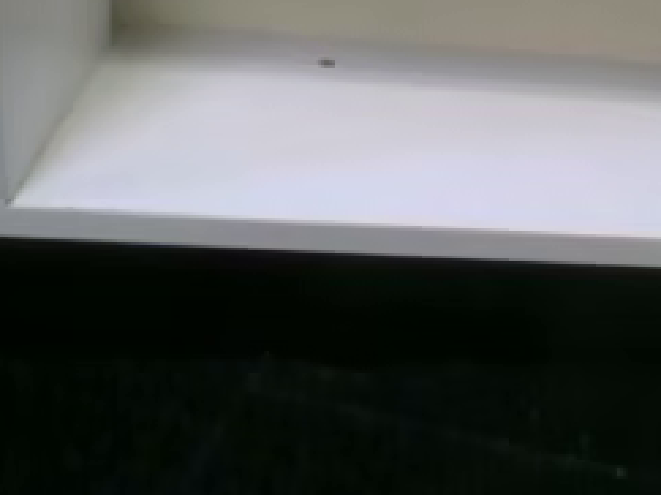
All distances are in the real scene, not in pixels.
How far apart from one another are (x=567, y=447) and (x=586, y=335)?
7.0 cm

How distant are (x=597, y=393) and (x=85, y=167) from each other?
219 mm

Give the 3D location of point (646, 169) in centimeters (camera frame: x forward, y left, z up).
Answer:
(37.5, -13.8, 3.4)

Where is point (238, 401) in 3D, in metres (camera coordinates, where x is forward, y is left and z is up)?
(0.352, 0.034, -0.058)

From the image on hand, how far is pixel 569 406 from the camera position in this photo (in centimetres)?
35.4

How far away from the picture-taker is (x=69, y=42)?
1.221 feet

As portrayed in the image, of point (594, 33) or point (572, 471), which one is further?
point (594, 33)

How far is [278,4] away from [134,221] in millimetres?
214

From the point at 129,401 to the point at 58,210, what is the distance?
0.273 ft

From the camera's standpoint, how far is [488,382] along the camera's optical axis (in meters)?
0.363

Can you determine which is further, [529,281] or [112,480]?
[529,281]

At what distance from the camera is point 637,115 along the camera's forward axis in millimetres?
424

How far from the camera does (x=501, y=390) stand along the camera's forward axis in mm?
361

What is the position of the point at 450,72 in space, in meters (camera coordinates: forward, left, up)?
(0.452, -0.063, 0.091)

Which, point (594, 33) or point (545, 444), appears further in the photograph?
point (594, 33)

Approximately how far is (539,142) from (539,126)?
0.68 inches

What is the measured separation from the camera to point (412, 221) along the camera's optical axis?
326mm

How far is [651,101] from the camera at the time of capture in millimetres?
439

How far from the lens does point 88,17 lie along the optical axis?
408 millimetres

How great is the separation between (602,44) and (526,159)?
15.5 cm

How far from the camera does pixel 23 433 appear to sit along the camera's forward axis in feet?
1.100
